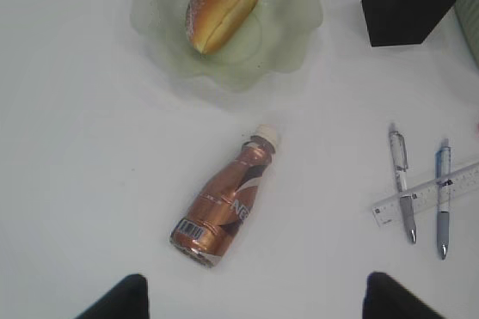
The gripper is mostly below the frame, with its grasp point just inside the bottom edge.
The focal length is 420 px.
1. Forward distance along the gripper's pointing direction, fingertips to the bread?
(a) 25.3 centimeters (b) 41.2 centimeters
b
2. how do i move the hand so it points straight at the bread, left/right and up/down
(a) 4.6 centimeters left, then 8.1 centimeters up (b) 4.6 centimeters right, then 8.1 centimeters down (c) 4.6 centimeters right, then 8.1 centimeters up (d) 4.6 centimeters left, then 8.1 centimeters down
a
